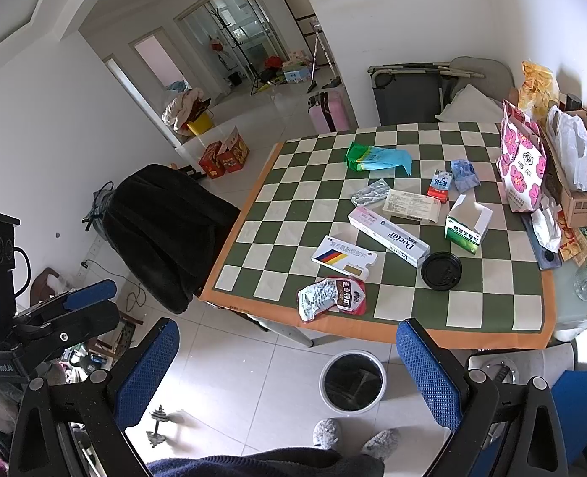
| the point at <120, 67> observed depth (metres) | 2.51 |
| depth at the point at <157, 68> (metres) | 3.32 |
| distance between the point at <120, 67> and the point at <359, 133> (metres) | 3.86 |
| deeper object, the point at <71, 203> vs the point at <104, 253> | point at <104, 253> |
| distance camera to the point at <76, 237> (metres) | 1.68 |
